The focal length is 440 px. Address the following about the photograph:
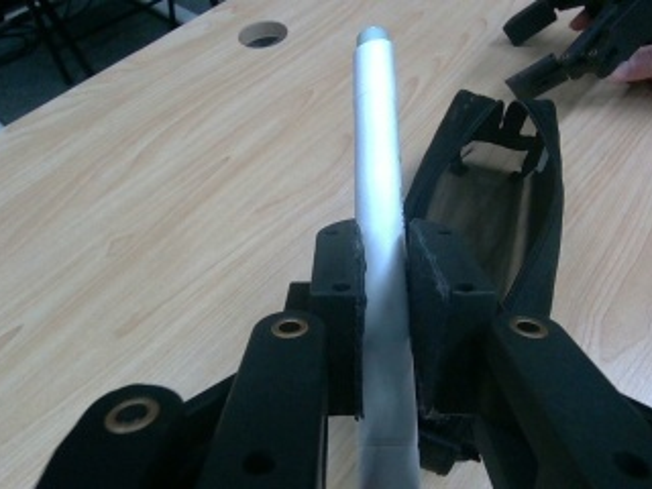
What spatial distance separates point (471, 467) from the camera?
8.16 inches

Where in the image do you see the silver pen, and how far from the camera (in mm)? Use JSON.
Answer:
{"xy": [375, 161], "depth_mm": 114}

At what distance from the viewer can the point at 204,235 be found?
303 millimetres

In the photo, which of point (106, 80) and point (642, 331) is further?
point (106, 80)

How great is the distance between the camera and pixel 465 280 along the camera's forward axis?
0.259 feet

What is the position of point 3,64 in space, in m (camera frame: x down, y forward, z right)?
(-0.624, 1.563, -1.116)

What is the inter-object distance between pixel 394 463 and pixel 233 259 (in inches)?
8.51

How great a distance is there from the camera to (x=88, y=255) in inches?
11.90

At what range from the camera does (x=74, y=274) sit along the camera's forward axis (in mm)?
295

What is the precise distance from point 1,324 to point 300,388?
0.29 meters

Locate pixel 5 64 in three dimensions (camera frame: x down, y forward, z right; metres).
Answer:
(-0.624, 1.562, -1.109)

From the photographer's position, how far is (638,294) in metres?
0.25

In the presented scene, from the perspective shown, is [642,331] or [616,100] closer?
[642,331]

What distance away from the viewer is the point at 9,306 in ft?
0.93

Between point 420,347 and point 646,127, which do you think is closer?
point 420,347

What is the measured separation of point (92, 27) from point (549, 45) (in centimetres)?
167.2

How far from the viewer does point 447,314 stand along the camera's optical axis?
7.6 centimetres

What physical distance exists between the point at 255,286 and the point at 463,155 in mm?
172
